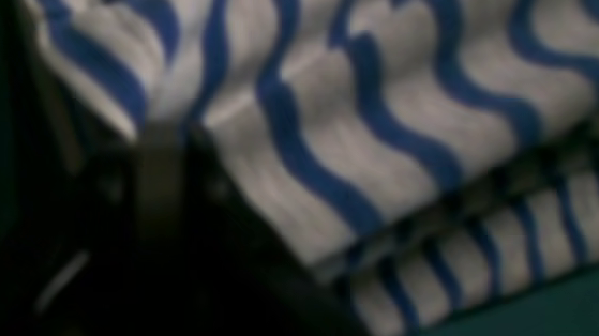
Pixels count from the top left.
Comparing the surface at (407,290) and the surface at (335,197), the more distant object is the surface at (407,290).
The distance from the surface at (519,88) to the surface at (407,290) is 7.2 cm.
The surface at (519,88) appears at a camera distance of 20.2 cm.
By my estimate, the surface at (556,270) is 23.0 cm from the camera.
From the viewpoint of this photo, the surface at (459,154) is 19.2 cm away.
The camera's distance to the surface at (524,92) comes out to 20.2 cm.
